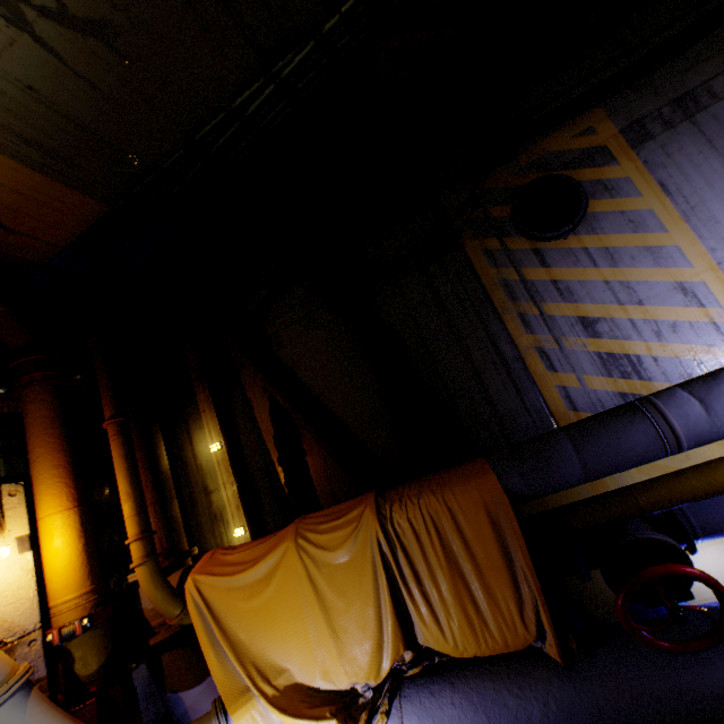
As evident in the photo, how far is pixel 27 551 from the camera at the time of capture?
13.0 ft

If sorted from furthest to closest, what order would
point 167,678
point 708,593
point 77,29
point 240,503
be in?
point 240,503
point 167,678
point 708,593
point 77,29

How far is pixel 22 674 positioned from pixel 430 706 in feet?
12.1

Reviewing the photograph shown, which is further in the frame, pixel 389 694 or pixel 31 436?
pixel 31 436

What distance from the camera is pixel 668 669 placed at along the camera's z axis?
8.70 ft

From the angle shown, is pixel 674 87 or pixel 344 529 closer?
pixel 344 529

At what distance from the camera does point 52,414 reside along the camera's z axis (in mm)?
4566

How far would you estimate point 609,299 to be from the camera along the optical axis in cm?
409

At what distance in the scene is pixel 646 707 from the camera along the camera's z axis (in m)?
2.62

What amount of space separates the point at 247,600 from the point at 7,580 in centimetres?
246

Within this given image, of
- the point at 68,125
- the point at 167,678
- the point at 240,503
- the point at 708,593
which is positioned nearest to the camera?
the point at 708,593

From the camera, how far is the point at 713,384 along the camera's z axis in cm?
277

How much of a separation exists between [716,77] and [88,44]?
6395 millimetres

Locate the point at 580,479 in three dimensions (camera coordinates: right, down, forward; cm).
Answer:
(183, 98, 303)

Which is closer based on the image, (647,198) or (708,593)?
(708,593)

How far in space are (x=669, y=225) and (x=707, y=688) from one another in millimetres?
4133

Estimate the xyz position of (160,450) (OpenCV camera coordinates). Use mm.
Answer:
(-2976, 1309, 5336)

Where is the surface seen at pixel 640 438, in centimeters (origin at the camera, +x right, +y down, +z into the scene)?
(220, 60, 285)

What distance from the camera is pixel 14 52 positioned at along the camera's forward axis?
3.19 meters

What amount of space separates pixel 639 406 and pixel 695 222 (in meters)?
2.44

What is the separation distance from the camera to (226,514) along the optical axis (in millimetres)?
5750

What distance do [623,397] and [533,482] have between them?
1.73 meters

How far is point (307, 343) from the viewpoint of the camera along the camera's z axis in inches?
218
